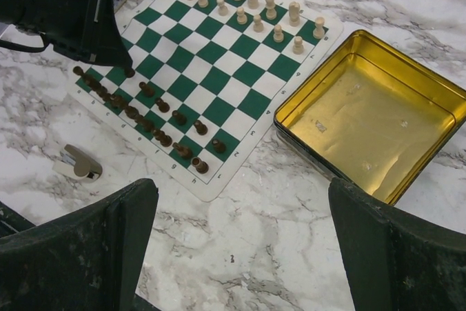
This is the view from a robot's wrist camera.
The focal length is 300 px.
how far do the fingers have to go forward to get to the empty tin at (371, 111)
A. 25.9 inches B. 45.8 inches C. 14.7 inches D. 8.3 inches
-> D
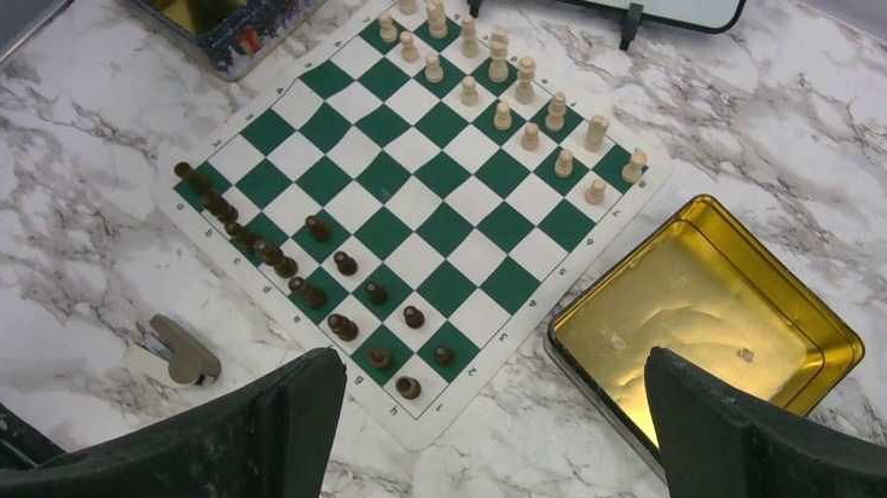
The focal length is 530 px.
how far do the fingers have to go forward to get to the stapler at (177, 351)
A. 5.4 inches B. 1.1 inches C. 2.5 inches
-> A
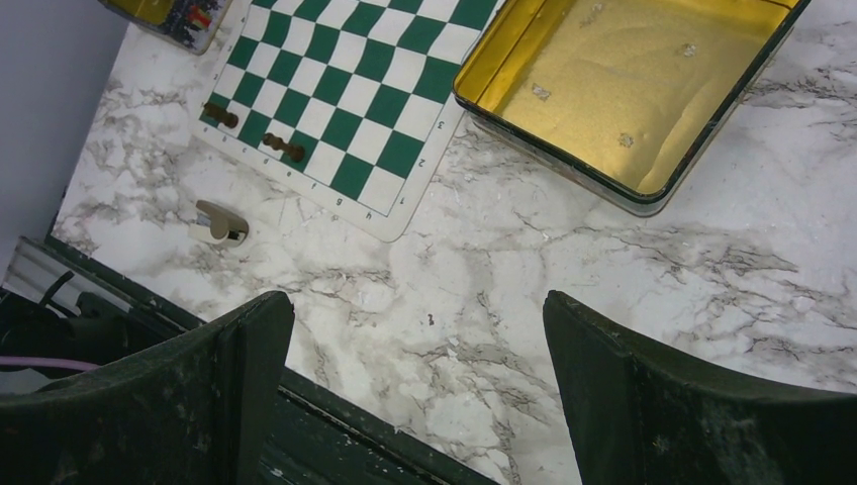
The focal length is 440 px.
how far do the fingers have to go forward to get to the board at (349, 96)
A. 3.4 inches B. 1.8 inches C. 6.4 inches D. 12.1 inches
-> D
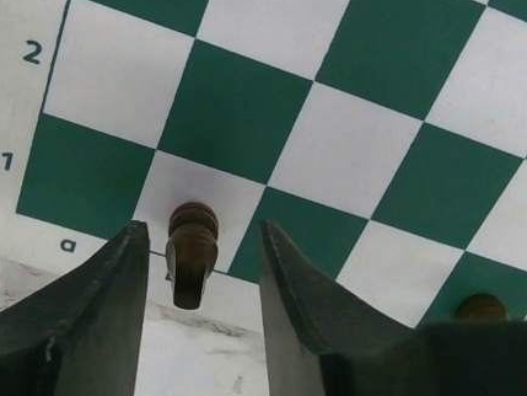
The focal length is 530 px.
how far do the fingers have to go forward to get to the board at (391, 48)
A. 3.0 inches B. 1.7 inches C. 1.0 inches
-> B
